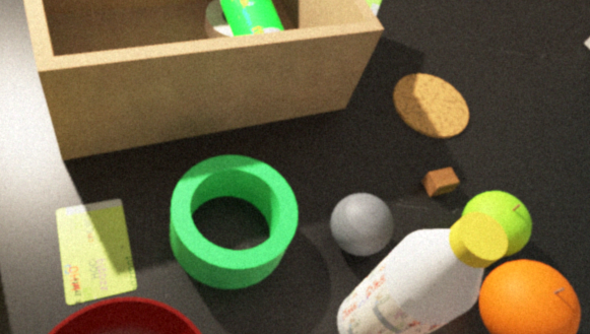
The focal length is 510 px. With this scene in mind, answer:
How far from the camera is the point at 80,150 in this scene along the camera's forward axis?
1.514ft

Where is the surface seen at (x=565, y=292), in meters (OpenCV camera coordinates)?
(0.222, 0.104, 0.423)

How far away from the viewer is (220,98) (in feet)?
1.56

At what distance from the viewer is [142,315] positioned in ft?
1.26

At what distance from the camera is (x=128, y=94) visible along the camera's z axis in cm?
42.2

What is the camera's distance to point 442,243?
0.31 meters

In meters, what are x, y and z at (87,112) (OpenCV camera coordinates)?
(-0.173, -0.046, 0.421)

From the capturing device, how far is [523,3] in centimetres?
77.5

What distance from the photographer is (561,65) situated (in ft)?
2.34

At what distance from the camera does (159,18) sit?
22.91 inches

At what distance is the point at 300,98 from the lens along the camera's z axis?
0.53 meters
